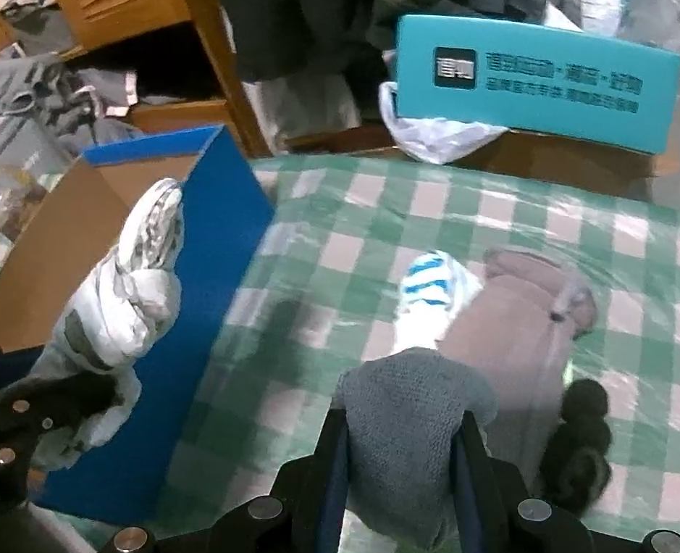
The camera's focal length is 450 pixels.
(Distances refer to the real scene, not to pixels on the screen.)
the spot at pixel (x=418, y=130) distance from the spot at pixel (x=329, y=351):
333 mm
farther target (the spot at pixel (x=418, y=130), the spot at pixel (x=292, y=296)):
the spot at pixel (x=418, y=130)
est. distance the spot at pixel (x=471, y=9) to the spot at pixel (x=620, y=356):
448 mm
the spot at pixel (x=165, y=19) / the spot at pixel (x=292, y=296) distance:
712 mm
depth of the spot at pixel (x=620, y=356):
283 mm
